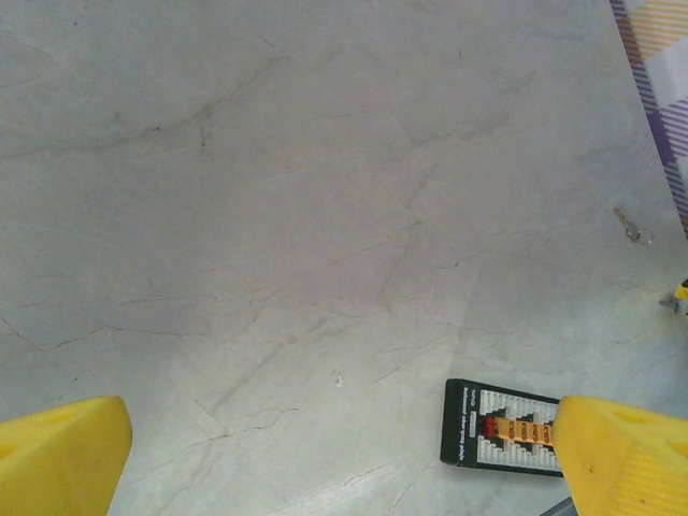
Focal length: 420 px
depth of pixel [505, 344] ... 16 in
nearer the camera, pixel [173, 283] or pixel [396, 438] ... Pixel [173, 283]
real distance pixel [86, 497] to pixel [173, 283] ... 8 in
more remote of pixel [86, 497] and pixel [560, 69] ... Pixel [560, 69]
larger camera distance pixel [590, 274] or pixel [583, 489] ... Pixel [590, 274]
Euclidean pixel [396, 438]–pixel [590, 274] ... 12 in
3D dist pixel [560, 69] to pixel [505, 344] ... 15 in
